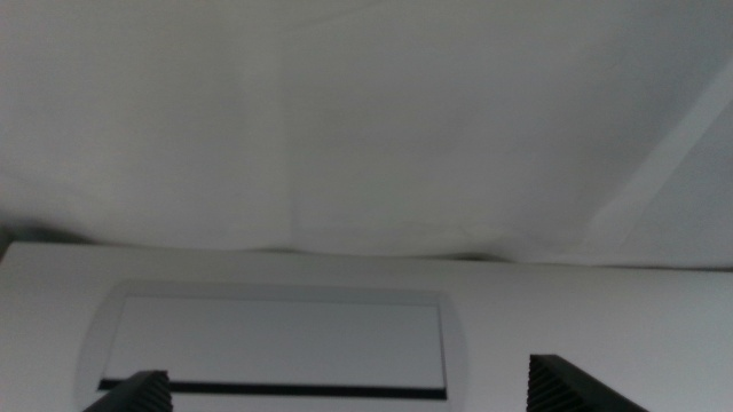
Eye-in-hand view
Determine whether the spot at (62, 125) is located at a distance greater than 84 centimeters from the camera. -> No
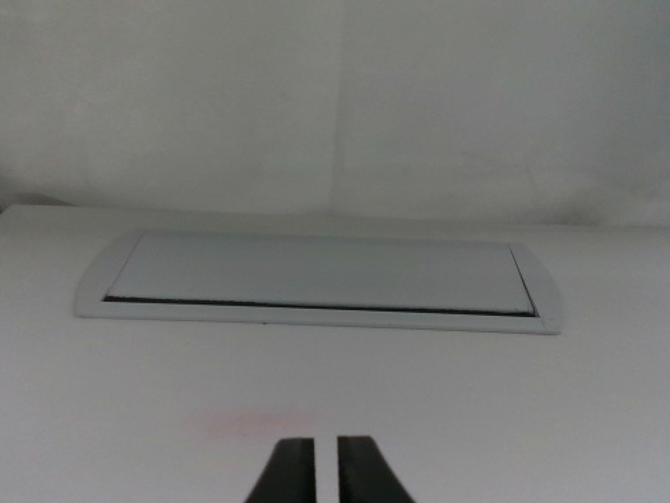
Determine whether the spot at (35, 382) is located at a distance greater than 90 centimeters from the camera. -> No
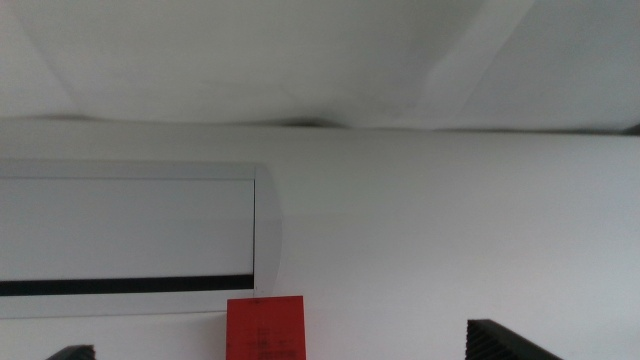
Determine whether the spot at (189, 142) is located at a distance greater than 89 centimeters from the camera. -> No
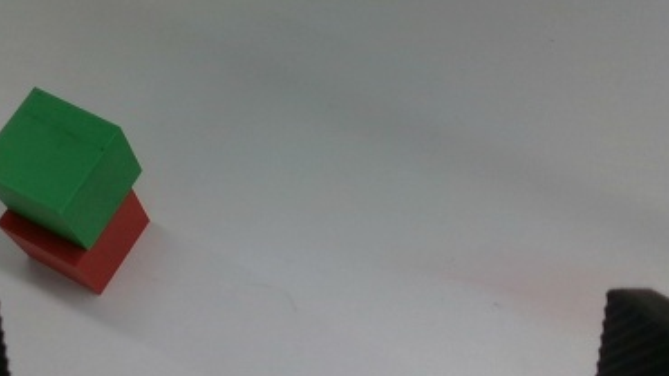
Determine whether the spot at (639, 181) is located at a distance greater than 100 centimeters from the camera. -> No
